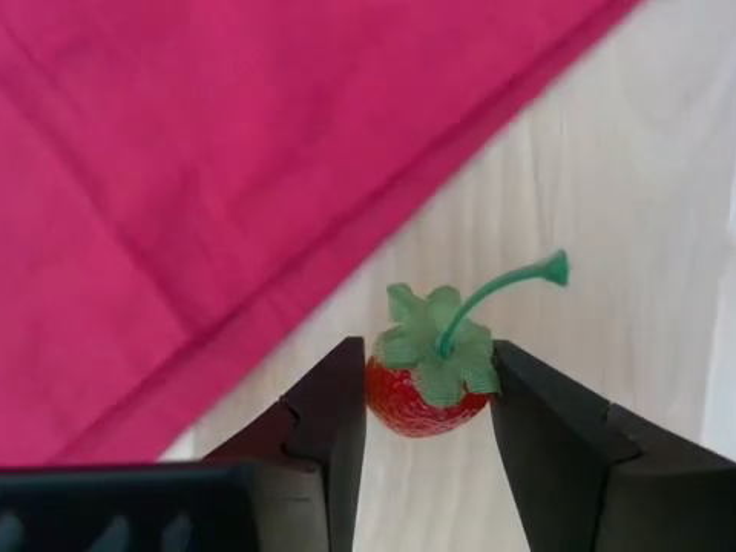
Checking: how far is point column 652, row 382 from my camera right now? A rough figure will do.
approximately 13 centimeters
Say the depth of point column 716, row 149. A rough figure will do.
approximately 13 centimeters
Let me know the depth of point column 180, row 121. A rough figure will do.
approximately 13 centimeters
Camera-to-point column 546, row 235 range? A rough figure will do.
approximately 13 centimeters
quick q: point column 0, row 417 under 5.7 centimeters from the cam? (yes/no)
no
